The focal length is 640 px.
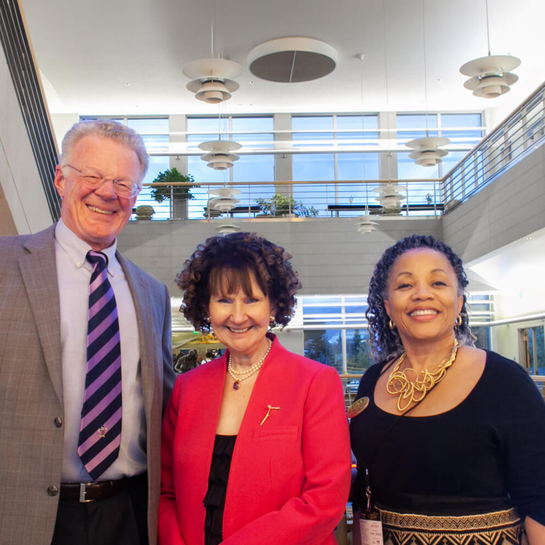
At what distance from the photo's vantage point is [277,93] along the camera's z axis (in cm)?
1764

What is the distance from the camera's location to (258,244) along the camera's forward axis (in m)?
2.02

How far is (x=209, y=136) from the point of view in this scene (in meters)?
19.5

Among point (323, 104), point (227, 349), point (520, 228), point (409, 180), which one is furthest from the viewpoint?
point (323, 104)

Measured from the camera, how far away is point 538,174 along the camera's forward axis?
959 centimetres

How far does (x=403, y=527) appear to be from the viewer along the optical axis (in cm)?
190

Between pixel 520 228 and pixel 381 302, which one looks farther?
pixel 520 228

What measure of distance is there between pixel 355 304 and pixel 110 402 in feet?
55.1

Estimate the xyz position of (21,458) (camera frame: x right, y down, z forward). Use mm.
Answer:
(-685, 507, 1750)

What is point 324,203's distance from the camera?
15981 millimetres

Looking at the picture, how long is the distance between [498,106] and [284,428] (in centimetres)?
1924

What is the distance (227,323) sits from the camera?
1.94 m

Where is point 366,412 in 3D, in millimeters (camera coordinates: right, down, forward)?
(316, 473, 2171)

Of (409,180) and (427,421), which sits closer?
(427,421)

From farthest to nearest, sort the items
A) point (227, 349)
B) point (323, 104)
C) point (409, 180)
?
1. point (323, 104)
2. point (409, 180)
3. point (227, 349)

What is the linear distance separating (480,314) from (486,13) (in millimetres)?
8027

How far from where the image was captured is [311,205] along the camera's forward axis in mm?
15704

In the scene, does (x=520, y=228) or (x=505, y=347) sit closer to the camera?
(x=520, y=228)

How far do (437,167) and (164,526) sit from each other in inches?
729

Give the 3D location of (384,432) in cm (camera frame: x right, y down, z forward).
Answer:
(35, 50, 204)

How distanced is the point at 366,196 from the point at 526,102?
247 inches

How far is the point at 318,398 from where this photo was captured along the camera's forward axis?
6.07 feet

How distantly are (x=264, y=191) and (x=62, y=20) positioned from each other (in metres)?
7.52
